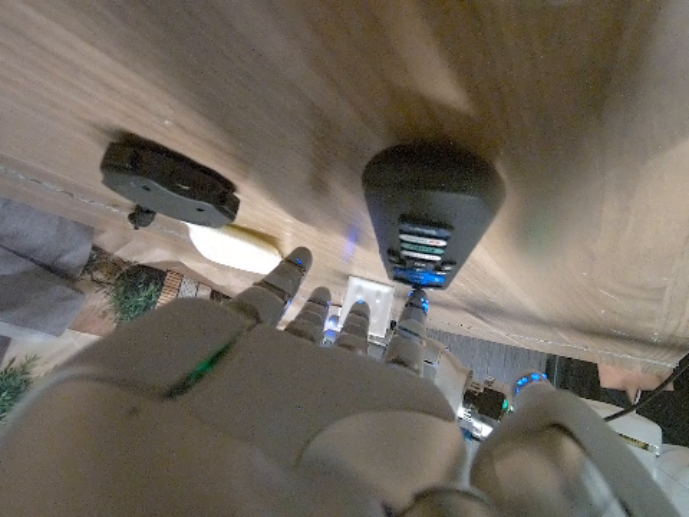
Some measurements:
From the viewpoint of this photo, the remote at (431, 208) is 9.2 centimetres away.
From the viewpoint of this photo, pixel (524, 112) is 7.5 centimetres away.
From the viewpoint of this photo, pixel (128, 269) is 60.1 centimetres away.
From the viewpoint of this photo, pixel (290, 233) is 25.3 centimetres away.
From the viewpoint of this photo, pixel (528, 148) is 8.6 centimetres away.
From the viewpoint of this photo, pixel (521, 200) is 11.2 centimetres away.
